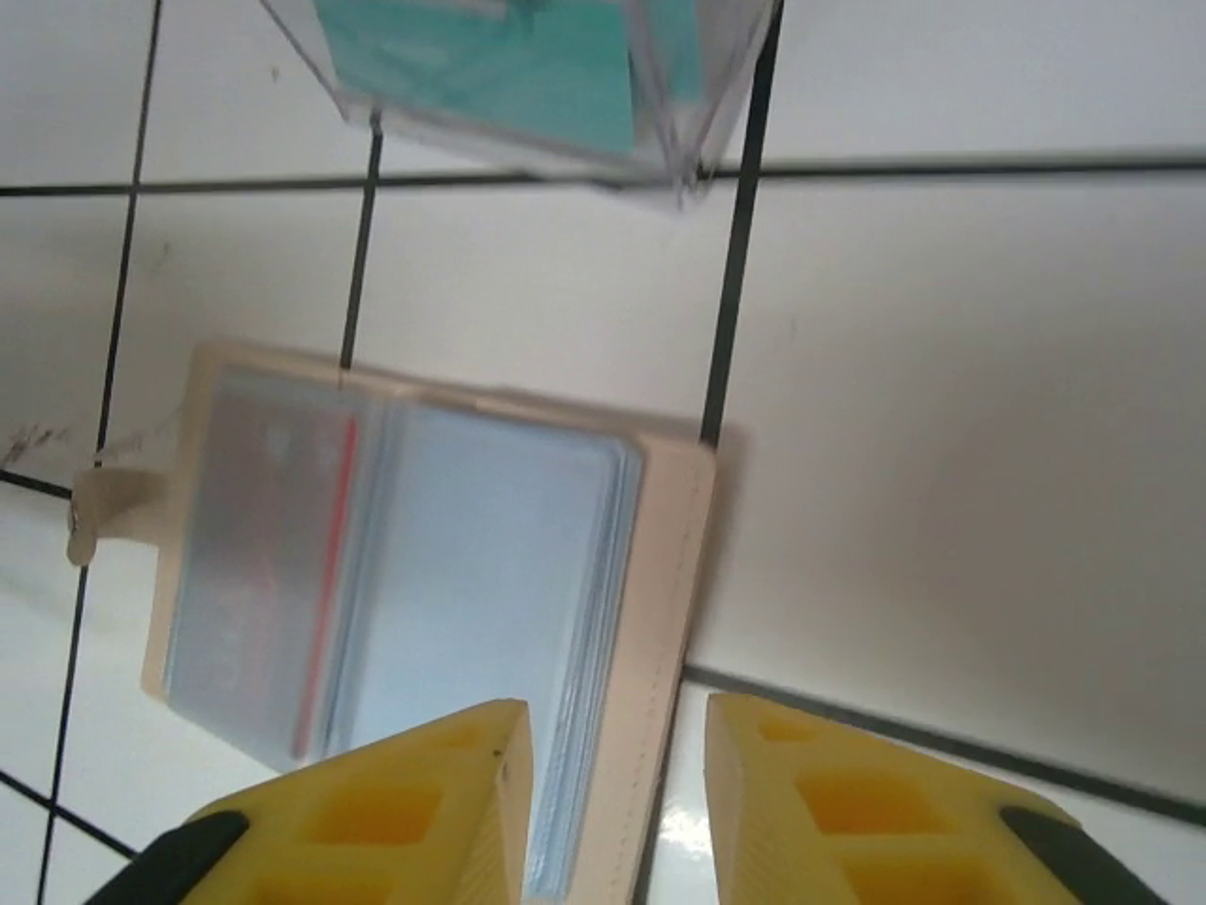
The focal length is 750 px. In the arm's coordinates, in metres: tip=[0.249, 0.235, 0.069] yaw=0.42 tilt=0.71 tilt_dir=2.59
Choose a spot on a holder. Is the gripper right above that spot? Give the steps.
Holder: at (669, 604)
Where the gripper would land: (743, 666)
Error right in the picture ≈ -0.013 m
Error up in the picture ≈ 0.011 m
Picture right, in the arm's axes = (cos(yaw), sin(yaw)) = (cos(0.42), sin(0.42)) = (0.913, 0.408)
Picture up, in the arm's axes = (-sin(yaw), cos(yaw)) = (-0.408, 0.913)
Move = error right · picture right + error up · picture up = -0.013 · (0.913, 0.408) + 0.011 · (-0.408, 0.913) = (-0.016, 0.005) m
Goal = tip + move = (0.249, 0.235) + (-0.016, 0.005) = (0.233, 0.240) m
Distance to move = √((-0.016)² + 0.005²) = 0.017 m
Lined up (within 0.02 m)? 0.017 < 0.02, so yes
